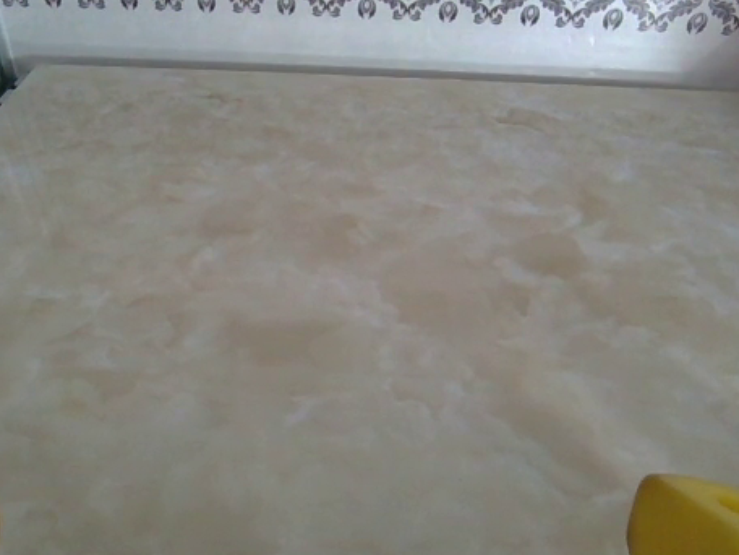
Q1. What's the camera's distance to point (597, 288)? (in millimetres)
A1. about 324 mm

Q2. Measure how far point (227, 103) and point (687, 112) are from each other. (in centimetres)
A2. about 32.3 cm

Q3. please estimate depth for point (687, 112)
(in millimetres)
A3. about 466 mm

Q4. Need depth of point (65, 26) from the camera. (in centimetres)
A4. about 47.5 cm

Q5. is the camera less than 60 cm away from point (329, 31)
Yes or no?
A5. yes

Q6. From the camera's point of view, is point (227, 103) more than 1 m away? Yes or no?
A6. no

